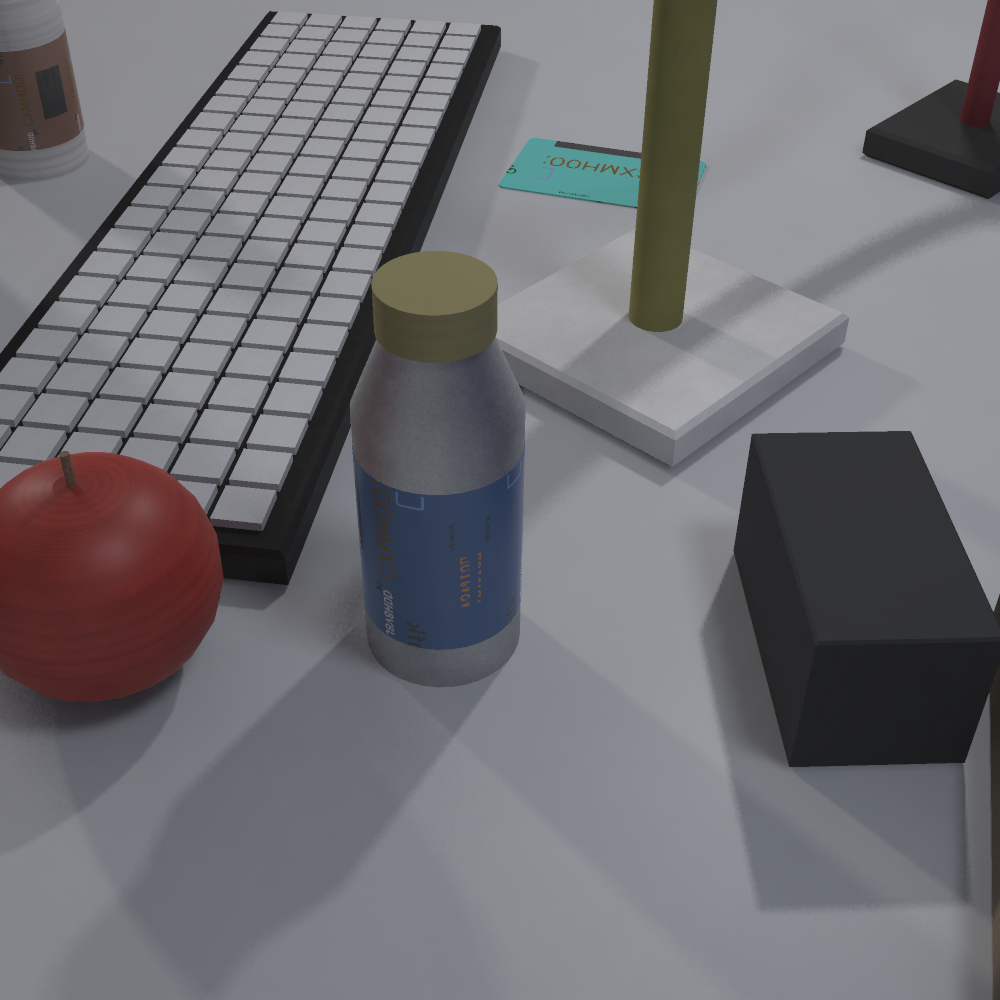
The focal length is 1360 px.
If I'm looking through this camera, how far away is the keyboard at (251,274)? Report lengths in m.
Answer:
0.521
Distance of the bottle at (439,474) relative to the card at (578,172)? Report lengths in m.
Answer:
0.332
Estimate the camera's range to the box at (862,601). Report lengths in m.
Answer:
0.341
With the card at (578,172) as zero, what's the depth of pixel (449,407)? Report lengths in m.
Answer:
-0.301
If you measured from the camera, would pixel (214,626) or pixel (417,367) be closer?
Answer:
pixel (417,367)
